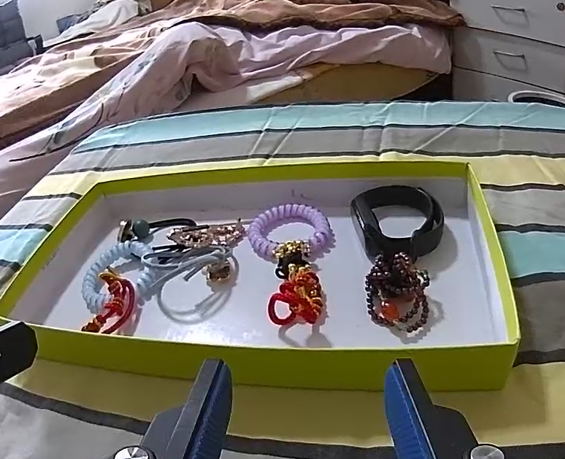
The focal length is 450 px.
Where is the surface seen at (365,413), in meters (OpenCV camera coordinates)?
(0.036, 0.080, 0.181)

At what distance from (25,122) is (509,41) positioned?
1245mm

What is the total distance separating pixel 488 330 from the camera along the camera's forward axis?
204 mm

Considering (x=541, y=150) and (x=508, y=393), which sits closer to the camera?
(x=508, y=393)

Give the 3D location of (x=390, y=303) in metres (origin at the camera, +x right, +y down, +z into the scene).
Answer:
(0.054, 0.037, 0.218)

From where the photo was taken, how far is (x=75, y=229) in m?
0.312

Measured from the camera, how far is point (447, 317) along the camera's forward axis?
21.5 centimetres

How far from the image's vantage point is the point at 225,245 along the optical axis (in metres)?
0.287

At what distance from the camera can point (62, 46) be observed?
1.824 m

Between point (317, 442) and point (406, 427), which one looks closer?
point (406, 427)

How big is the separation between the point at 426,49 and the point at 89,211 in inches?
43.04

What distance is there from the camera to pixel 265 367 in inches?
7.41

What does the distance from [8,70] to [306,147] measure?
2.366 meters

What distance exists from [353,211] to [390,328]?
90 mm

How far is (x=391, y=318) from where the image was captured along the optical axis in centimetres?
21.5

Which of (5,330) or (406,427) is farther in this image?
(5,330)

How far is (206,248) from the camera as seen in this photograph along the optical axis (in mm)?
285

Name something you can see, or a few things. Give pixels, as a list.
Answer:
- black band (395, 214)
- purple coil band (290, 228)
- dark bead bracelet (395, 291)
- blue coil band (91, 281)
- lime-green tray (498, 236)
